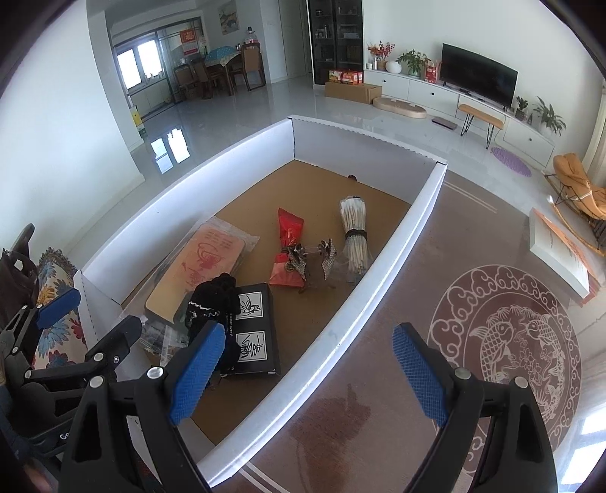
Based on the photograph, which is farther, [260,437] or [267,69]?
[267,69]

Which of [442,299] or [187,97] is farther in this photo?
[187,97]

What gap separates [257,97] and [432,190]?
3597 millimetres

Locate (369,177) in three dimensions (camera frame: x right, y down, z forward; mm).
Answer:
(111, -144, 381)

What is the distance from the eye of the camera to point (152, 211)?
0.887 feet

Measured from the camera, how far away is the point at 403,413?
0.186 metres

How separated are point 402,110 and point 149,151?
2.917 metres

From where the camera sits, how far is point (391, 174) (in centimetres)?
34.7

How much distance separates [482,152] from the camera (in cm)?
153.1

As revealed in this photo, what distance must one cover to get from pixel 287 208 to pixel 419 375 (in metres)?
0.333

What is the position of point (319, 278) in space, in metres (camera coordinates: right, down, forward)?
(0.016, 0.023, 0.287)

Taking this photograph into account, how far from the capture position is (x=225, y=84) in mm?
3172

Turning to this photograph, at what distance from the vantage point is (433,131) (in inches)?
68.80

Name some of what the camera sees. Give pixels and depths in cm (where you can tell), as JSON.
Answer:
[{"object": "round fish emblem", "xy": [507, 352]}, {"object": "black labelled case", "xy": [253, 341], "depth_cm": 21.4}, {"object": "red packet", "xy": [289, 242], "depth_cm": 29.8}, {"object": "black cloth", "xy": [215, 299], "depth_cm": 20.7}, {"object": "white book", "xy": [560, 258]}, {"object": "clear bag", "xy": [204, 261]}]

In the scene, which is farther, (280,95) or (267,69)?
(267,69)

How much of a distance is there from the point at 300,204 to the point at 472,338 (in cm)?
32.2

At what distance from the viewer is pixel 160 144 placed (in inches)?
85.22

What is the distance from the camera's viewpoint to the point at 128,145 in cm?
211.9
